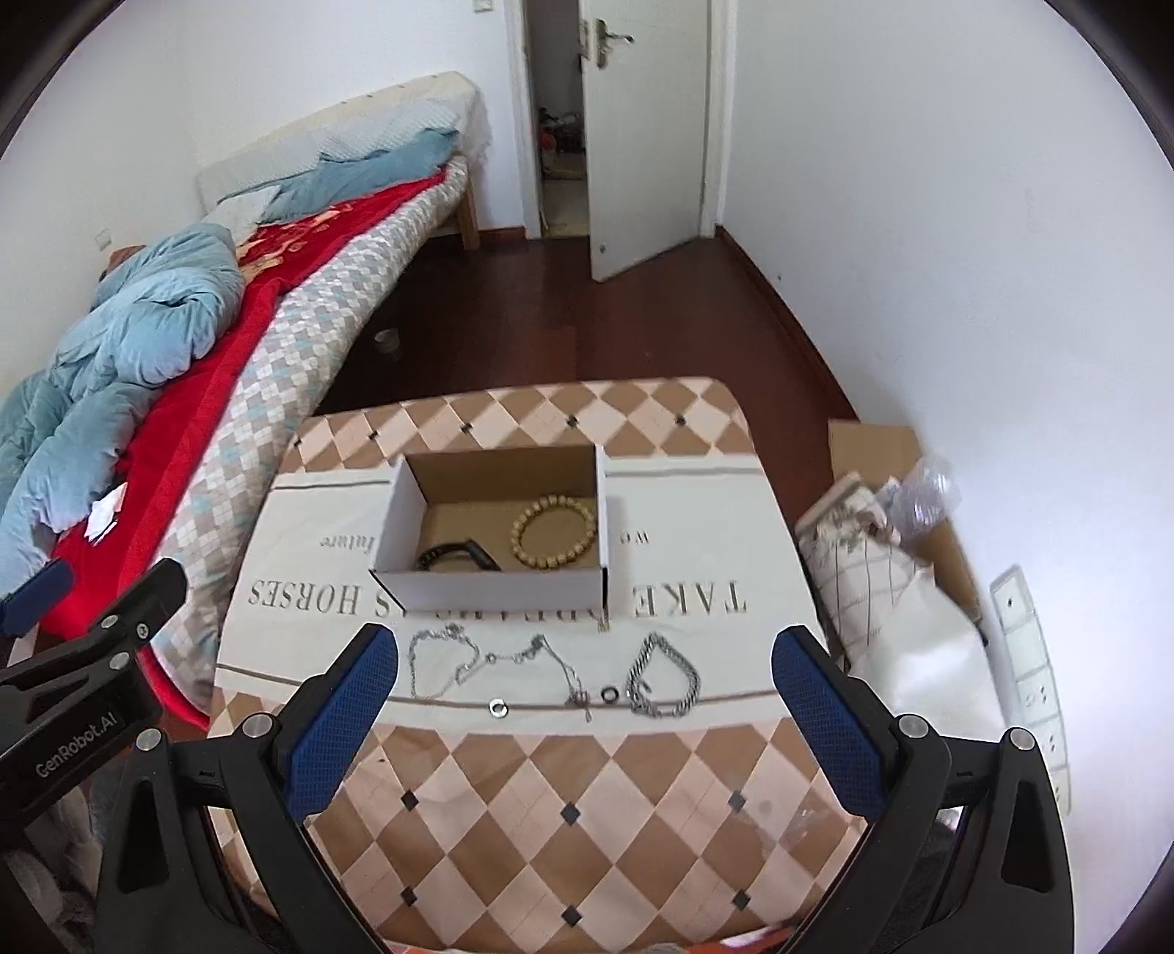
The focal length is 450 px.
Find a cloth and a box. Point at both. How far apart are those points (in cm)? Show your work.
Cloth: pixel (242, 398), depth ≈ 54.7 cm
Box: pixel (462, 494), depth ≈ 43.0 cm
Difference in the image plane ≈ 44.2 cm
Depth difference = 54.7 − 43.0 = 11.7 cm
Distance = √(difference in the image plane² + depth difference²) = √(44.2² + 11.7²) = 45.7 cm
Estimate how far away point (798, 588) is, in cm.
37.0
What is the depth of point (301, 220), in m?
1.254
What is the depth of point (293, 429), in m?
0.586
